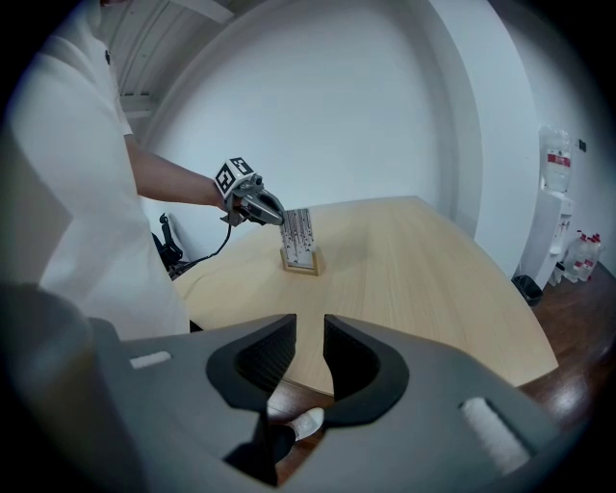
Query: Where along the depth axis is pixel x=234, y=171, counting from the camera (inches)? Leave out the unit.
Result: 10.6
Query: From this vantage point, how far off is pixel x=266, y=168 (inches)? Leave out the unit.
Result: 40.6
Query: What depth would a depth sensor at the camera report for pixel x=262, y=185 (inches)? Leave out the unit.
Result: 13.8
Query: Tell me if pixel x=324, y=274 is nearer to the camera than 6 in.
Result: Nope.
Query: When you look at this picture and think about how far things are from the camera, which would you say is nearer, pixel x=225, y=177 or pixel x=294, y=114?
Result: pixel x=225, y=177
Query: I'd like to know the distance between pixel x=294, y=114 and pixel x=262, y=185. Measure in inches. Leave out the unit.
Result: 32.7
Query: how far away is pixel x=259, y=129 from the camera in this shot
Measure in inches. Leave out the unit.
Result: 35.0
